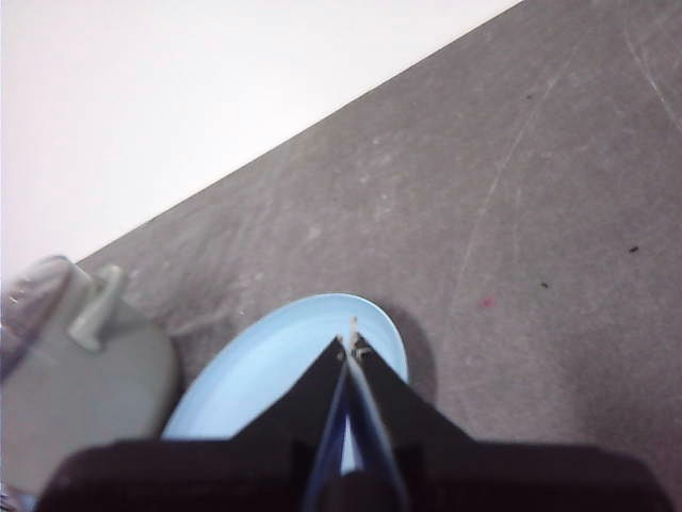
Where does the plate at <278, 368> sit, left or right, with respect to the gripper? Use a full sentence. In this image, the plate at <278, 368> sits on the gripper's left.
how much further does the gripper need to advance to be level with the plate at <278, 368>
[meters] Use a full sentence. The axial distance from the jaws to the plate at <278, 368> is 0.202 meters.
